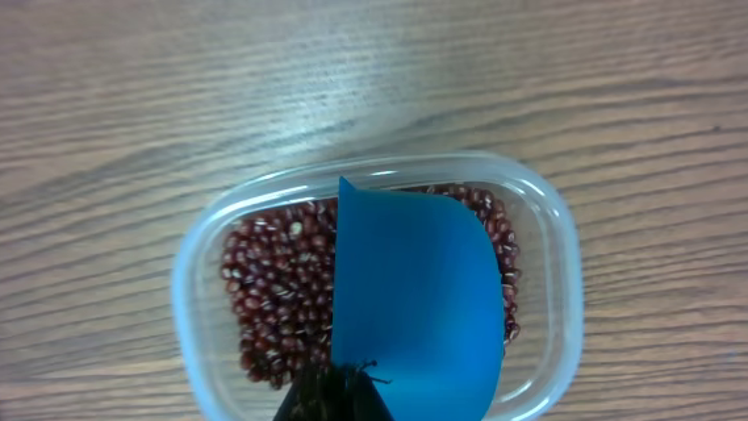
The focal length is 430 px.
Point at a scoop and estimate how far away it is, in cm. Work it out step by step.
Location: (417, 283)
Endpoints: (334, 309), (503, 316)
Apparent span = sqrt((503 - 334)^2 + (316 - 309)^2) = 169 px
True span: about 4.5 cm
Depth = focal length * true span / apparent span = 430 * 4.5 / 169 = 11.4 cm
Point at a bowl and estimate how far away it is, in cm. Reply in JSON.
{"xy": [513, 183], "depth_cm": 16.2}
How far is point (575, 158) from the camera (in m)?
0.228
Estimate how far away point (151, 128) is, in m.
0.223
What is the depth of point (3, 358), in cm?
24.5
